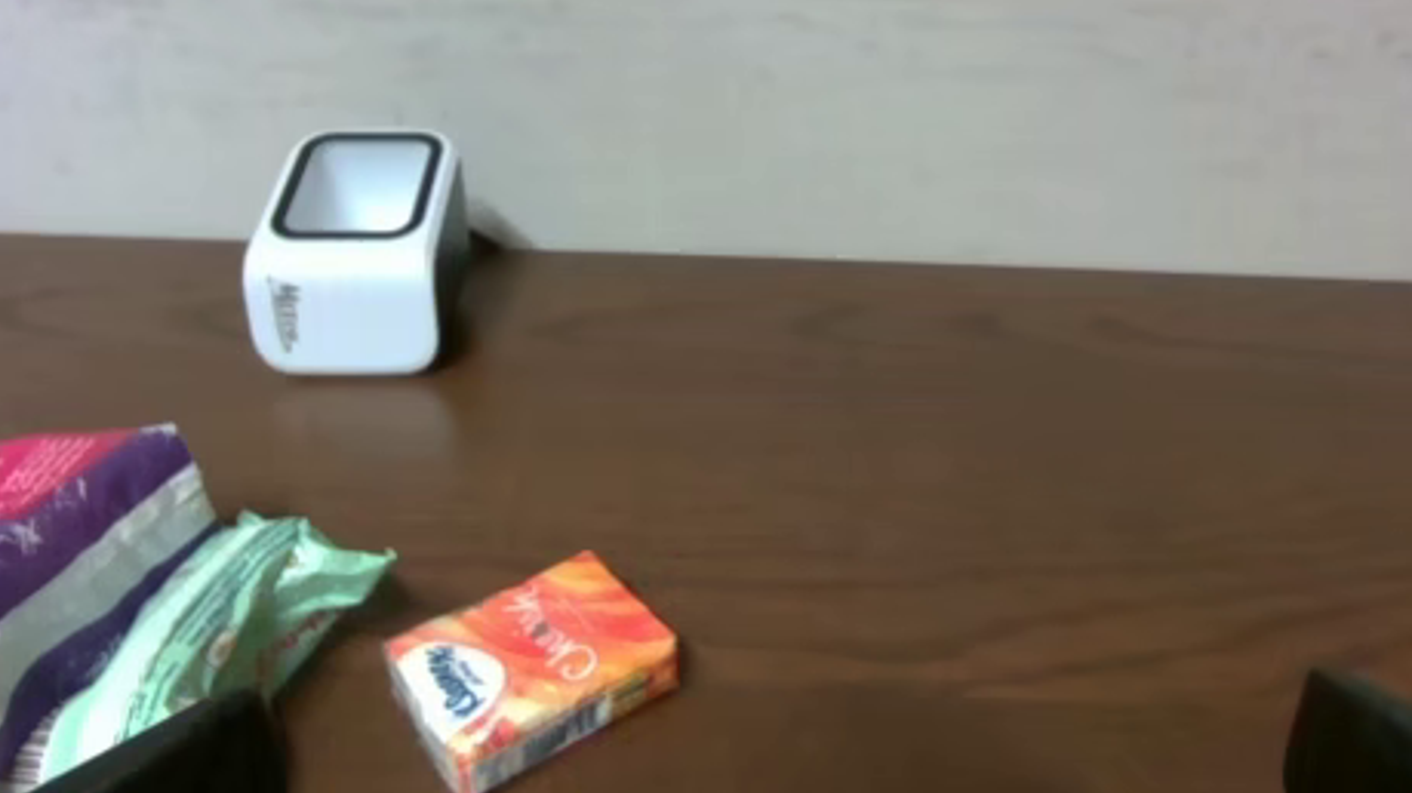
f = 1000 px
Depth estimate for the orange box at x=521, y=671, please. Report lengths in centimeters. Close to 28.5 cm.
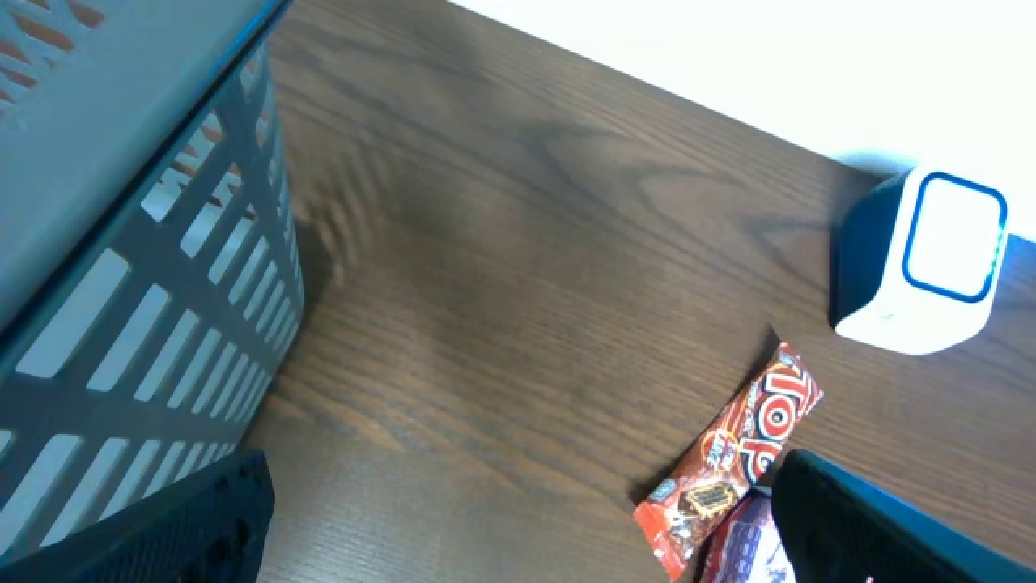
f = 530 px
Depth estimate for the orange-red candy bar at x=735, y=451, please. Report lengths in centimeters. Close to 34.7 cm.
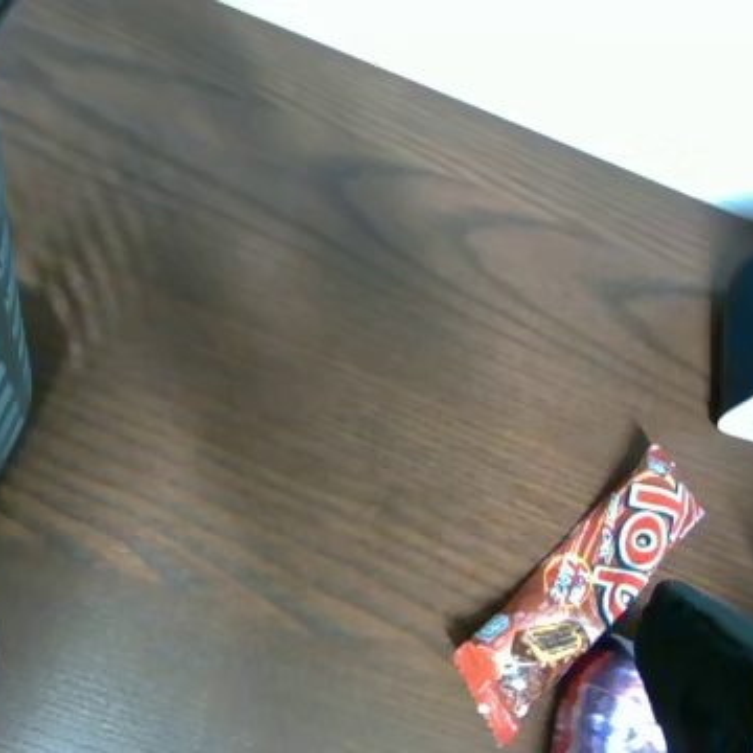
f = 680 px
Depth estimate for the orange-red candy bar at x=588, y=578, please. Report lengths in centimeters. Close to 34.8 cm.
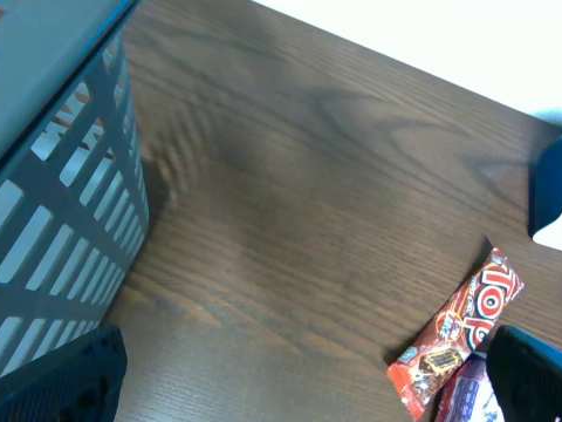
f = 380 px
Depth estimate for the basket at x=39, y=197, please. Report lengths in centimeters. Close to 13.7 cm.
